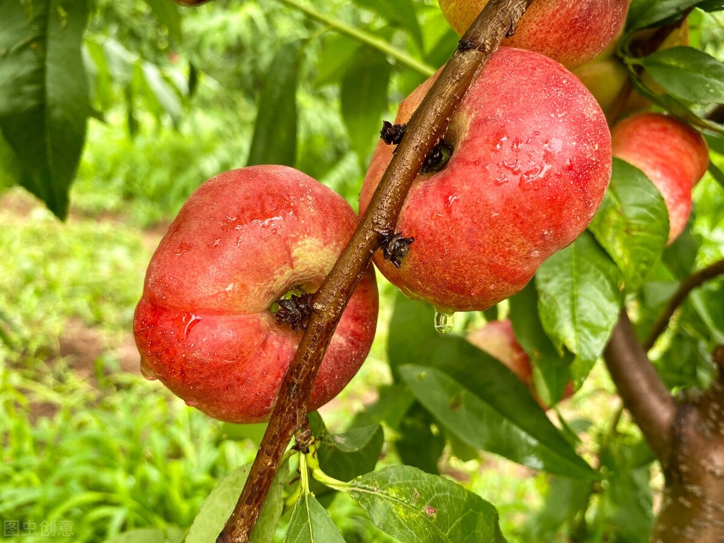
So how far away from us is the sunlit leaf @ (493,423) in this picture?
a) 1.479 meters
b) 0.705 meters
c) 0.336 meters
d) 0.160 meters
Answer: c
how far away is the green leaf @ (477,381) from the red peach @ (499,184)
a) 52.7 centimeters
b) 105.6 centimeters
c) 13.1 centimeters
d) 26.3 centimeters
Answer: c
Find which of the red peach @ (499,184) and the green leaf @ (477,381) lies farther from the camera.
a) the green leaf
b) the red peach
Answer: a
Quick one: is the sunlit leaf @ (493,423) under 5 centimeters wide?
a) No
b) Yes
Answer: b
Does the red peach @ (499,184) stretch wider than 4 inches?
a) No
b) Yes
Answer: a
